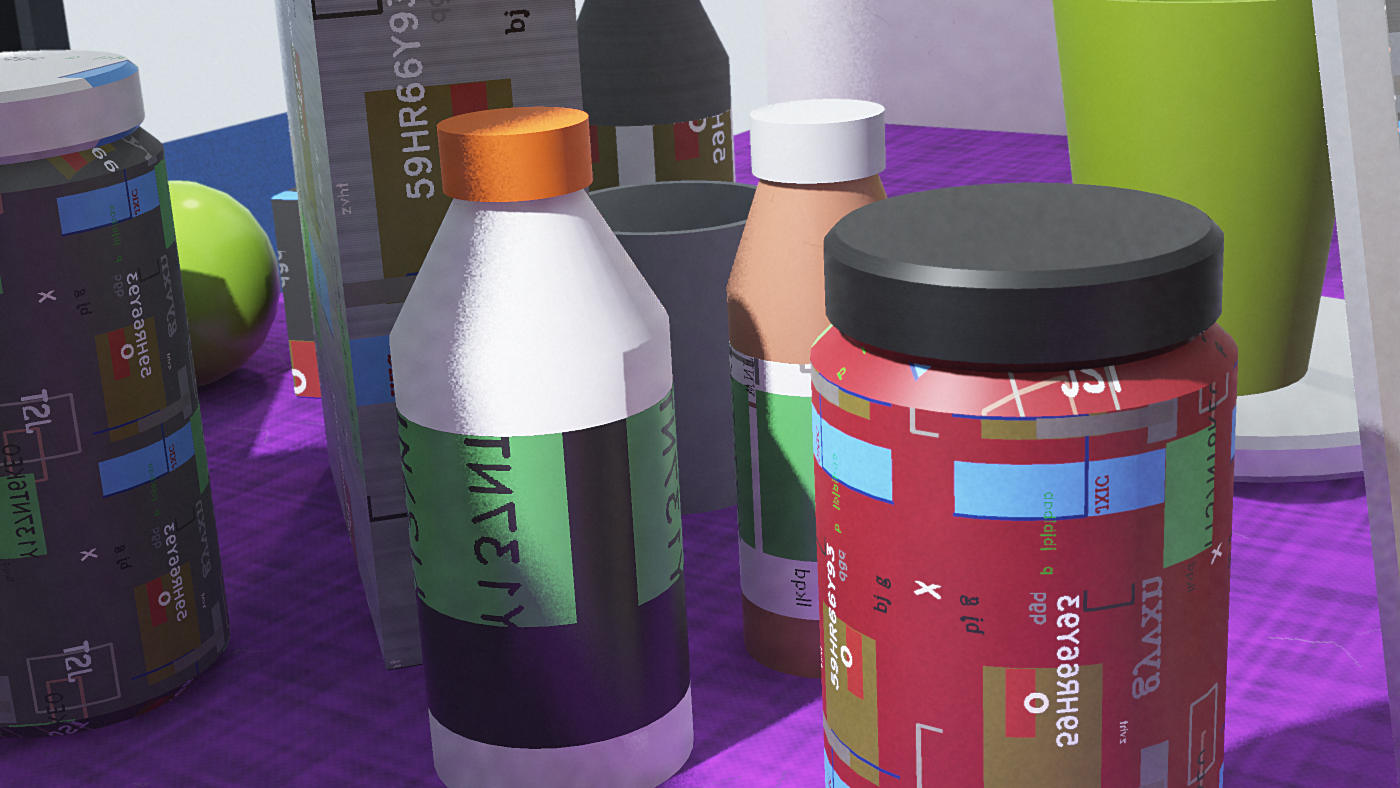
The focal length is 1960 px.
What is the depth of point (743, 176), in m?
0.987
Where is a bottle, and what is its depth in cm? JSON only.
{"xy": [541, 474], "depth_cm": 38.2}
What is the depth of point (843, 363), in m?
0.297
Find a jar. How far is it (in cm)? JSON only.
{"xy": [1024, 490], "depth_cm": 28.1}
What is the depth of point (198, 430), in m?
0.462
